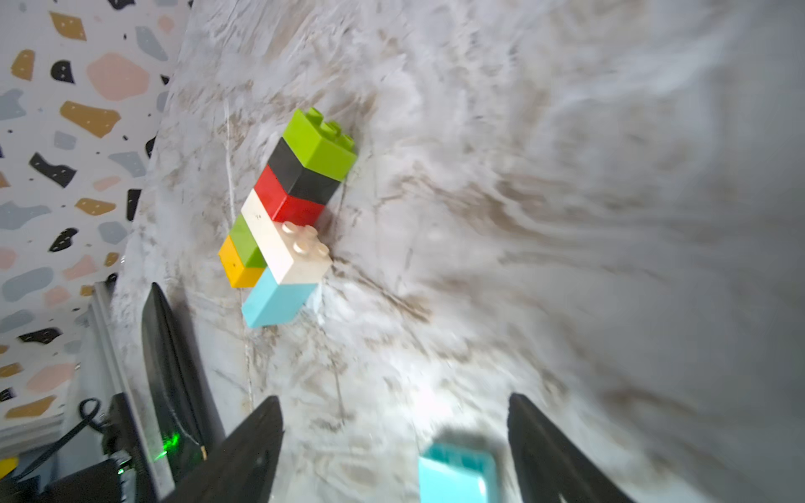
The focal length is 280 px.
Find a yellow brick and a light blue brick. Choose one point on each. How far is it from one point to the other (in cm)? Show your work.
Yellow brick: at (244, 276), depth ≈ 19.0 cm
Light blue brick: at (272, 304), depth ≈ 17.7 cm
Offset across the image ≈ 2.9 cm
Depth offset = 19.0 - 17.7 = 1.3 cm
Distance = sqrt(offset across the image^2 + depth offset^2) = sqrt(2.9^2 + 1.3^2) = 3.2 cm
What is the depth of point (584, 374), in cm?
11.3
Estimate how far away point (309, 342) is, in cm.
19.6
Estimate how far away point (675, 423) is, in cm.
9.8
